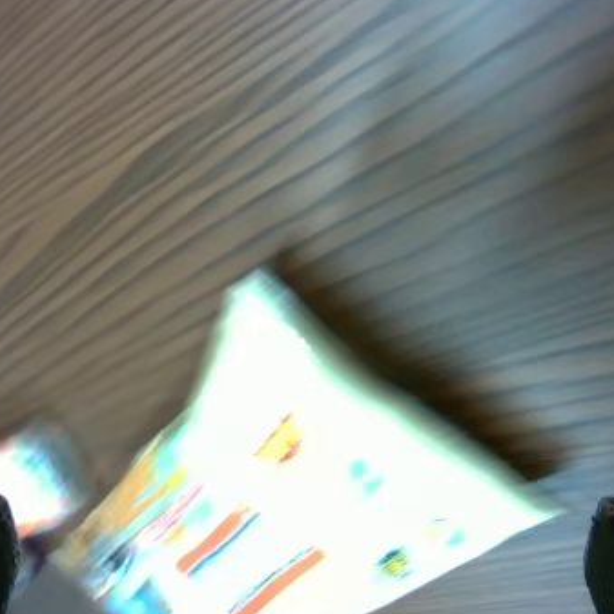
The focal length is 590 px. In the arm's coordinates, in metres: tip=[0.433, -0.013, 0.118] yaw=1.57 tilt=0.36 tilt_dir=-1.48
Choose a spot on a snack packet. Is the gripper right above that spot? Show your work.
Snack packet: at (310, 496)
Going straight down, the gripper lands at: (431, 262)
Error right in the image ≈ -0.031 m
Error up in the image ≈ -0.088 m
Image right, in the arm's axes = (cos(yaw), sin(yaw)) = (cos(1.57), sin(1.57)) = (0.001, 1.000)
Image up, in the arm's axes = (-sin(yaw), cos(yaw)) = (-1.000, 0.001)
Move = error right × image right + error up × image up = -0.031 × (0.001, 1.000) + (-0.088) × (-1.000, 0.001) = (0.088, -0.031) m
New position = tip + move = (0.433, -0.013) + (0.088, -0.031) = (0.521, -0.044) m
Length of the move = √(0.088² + (-0.031)²) = 0.093 m
Lined up (within 0.02 m)? 0.093 ≥ 0.02, so no
